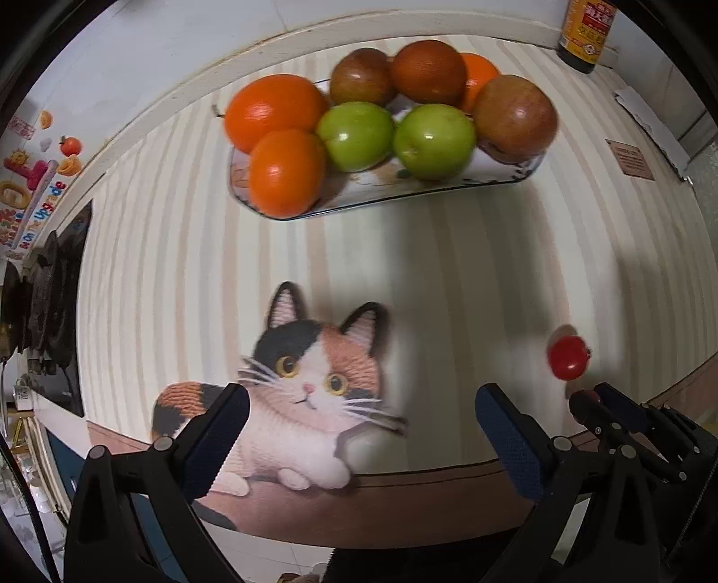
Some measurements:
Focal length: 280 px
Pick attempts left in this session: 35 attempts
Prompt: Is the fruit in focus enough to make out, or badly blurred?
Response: Clear enough to make out

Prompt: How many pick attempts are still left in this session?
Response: There are 35 attempts left.

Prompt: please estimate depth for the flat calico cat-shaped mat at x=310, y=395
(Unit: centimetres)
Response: ~18.9 centimetres.

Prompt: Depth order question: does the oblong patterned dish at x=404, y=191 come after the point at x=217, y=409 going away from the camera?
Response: Yes.

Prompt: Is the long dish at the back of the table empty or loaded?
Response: It's loaded with fruit.

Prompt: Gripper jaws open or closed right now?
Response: The gripper is open, with its jaws well apart.

